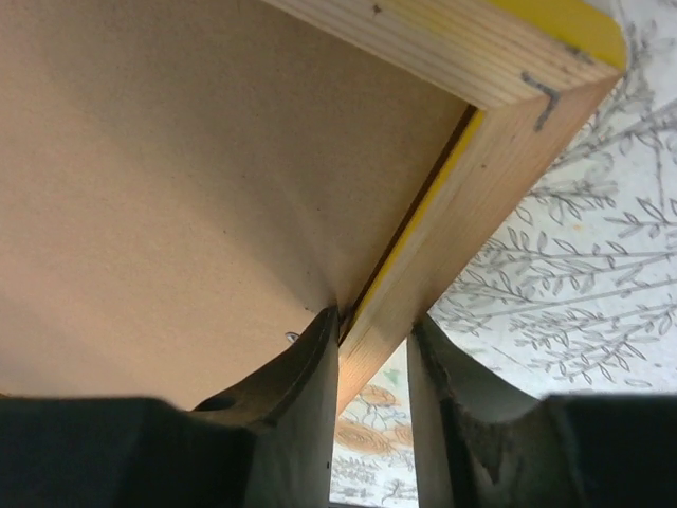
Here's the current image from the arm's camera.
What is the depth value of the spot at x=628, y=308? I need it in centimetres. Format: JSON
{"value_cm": 11.9}
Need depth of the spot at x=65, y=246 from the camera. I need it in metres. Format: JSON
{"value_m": 0.179}
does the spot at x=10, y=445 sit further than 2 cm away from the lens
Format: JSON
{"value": true}
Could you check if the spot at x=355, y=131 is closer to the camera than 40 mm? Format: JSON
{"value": false}
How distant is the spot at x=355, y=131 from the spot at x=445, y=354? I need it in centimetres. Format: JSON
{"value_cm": 5.2}
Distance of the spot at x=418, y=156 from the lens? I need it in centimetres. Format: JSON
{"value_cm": 9.9}
